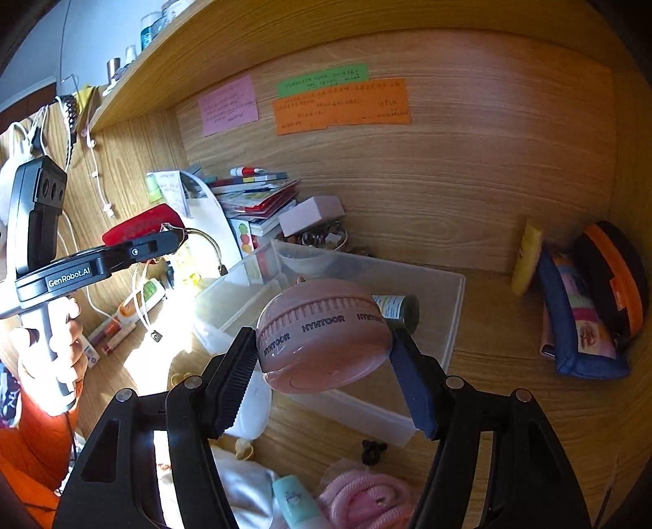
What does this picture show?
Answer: It shows a gripper holding a round pink case over a messy wooden desk with a clear bin, books, cables and pouches.
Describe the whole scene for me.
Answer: Two black gripper jaws hold a round pink case above a cluttered wooden desk with a clear plastic bin on it. Around the bin are a stack of books and papers, white cables, a pink fuzzy item and a few pouches, and colored paper notes are stuck to the wooden back panel. On the left, a hand in an orange sleeve grips a black handheld device.
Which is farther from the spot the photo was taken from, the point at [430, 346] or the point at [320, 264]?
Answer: The point at [320, 264].
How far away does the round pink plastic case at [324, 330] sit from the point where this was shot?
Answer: 3.6 inches.
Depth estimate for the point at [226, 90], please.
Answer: 13.2 inches.
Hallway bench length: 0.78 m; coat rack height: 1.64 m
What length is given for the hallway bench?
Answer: 0.78 m
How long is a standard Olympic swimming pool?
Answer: 50 meters
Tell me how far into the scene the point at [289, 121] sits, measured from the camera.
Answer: 13.2 inches.
